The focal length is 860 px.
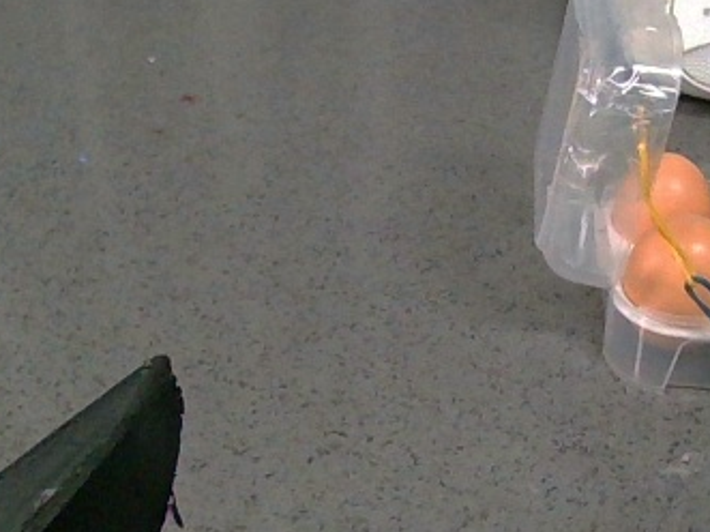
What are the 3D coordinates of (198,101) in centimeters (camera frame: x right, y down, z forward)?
(-9.4, -10.0, 53.0)

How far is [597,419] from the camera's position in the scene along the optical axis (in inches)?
12.17

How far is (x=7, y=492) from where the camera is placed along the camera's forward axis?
3.16 inches

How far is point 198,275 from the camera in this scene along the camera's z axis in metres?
0.386

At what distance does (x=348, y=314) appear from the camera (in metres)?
0.362

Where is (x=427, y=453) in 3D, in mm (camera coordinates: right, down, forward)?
(26, 65, 300)

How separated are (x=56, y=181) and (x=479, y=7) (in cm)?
37.6

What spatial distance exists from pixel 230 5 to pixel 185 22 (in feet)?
0.164

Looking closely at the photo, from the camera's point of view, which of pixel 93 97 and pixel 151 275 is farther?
pixel 93 97

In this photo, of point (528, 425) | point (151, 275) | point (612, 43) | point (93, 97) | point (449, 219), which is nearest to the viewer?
point (612, 43)

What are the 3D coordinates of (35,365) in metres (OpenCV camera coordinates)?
(-0.120, 0.037, 0.341)

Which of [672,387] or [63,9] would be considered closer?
[672,387]

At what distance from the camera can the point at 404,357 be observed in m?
0.339

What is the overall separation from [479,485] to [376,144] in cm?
24.4

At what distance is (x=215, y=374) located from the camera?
0.335m

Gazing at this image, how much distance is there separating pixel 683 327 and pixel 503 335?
7.6 centimetres

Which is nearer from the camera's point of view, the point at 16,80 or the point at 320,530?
the point at 320,530

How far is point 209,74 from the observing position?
1.858 ft

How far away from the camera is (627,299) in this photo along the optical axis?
31.0 cm

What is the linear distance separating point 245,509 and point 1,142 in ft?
0.973

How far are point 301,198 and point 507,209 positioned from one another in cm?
10.4

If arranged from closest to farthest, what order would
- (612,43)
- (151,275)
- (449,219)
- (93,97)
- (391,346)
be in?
1. (612,43)
2. (391,346)
3. (151,275)
4. (449,219)
5. (93,97)

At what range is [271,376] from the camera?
333 mm
